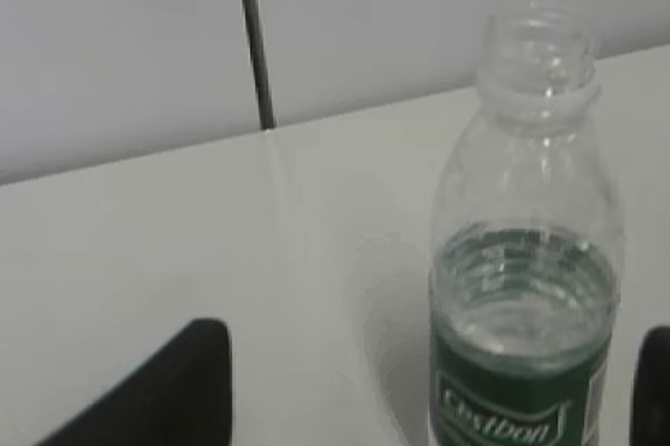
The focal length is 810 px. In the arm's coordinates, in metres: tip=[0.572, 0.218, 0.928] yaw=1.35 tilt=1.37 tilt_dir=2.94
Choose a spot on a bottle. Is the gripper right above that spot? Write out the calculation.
Bottle: pixel (527, 321)
Going straight down, the gripper lands: below the picture
Offset right in the picture: about 0.021 m
Offset up in the picture: about 0.082 m
Picture right, in the arm's axes = (cos(yaw), sin(yaw)) = (cos(1.35), sin(1.35)) = (0.219, 0.976)
Picture up, in the arm's axes = (-sin(yaw), cos(yaw)) = (-0.976, 0.219)
Move = offset right * picture right + offset up * picture up = 0.021 * (0.219, 0.976) + 0.082 * (-0.976, 0.219) = (-0.075, 0.038) m
Target = tip + move = (0.572, 0.218) + (-0.075, 0.038) = (0.497, 0.256) m
Length of the move = sqrt((-0.075)^2 + 0.038^2) = 0.084 m
Lined up (within 0.02 m)? 0.084 >= 0.02, so no
